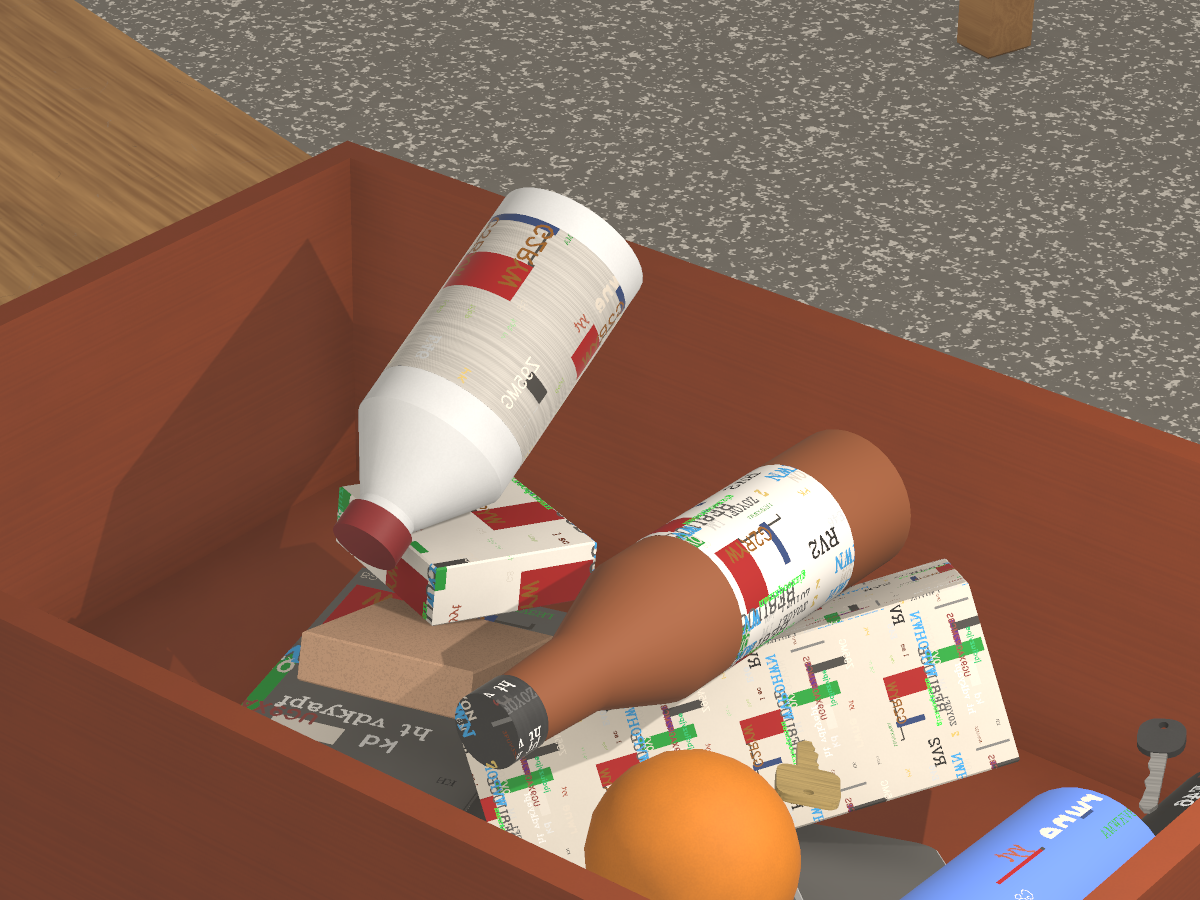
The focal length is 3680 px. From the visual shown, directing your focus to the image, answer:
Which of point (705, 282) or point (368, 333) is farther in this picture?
point (368, 333)

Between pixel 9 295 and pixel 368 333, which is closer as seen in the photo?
pixel 368 333

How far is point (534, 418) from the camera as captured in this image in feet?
4.982

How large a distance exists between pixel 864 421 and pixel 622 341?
0.431ft

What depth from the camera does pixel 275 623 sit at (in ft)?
5.474

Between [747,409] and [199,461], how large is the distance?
0.263 metres

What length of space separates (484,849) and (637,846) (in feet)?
0.289

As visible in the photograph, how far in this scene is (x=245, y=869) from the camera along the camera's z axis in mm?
1317

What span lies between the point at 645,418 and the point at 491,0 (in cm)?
240.1

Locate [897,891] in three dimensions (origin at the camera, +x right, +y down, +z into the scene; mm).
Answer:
(113, 167, 1393)

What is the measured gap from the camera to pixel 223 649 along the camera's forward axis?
64.90 inches

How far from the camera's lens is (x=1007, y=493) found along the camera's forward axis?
153.8cm

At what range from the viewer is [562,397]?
5.038 feet

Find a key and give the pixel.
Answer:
(1159, 750)

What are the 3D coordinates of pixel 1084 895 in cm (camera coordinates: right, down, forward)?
(16.8, 15.5, 127.6)

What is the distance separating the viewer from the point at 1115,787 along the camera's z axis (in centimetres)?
156.3

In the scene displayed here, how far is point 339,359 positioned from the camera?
1754 mm

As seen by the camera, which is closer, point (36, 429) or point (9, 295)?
point (36, 429)
